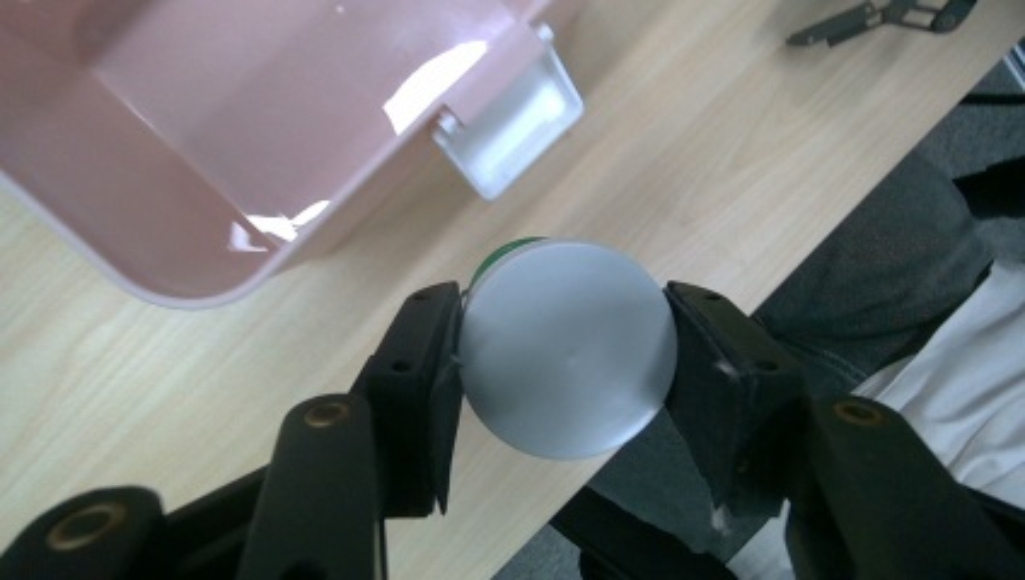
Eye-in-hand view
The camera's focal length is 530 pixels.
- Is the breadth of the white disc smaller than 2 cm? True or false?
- False.
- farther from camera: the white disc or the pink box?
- The pink box.
